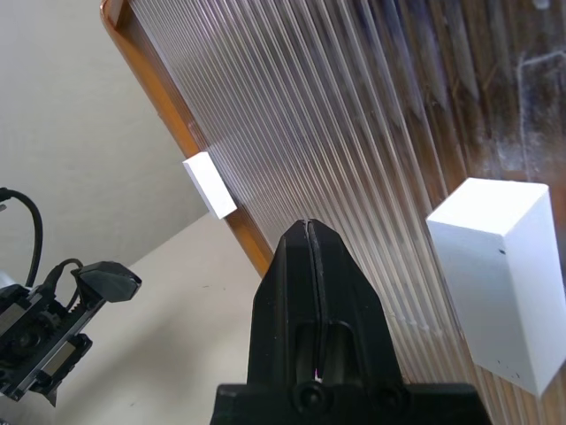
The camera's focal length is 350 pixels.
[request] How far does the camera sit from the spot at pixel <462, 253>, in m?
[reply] around 0.088 meters
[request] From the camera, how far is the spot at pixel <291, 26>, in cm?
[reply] around 11.7 centimeters
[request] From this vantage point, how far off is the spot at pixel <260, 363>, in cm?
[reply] around 6.5 centimeters
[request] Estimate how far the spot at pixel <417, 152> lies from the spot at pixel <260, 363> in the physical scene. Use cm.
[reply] around 7.4 centimeters
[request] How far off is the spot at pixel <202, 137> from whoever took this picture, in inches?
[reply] around 10.8 inches
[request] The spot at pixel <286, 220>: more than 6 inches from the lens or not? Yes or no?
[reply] yes
